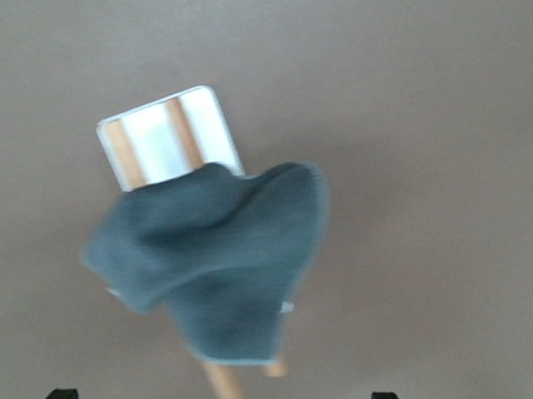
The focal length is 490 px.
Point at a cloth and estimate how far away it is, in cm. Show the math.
Pixel: (216, 244)
Opposite edges: (115, 207), (301, 279)
Apparent size = √((301 - 115)² + (279 - 207)²) = 199 px
Actual size ≈ 15.3 cm
Distance = focal length · actual size / apparent size = 490 · 15.3 / 199 = 37.7 cm
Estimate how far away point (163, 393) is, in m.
0.516
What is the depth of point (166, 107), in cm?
43.4
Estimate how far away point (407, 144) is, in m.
0.476
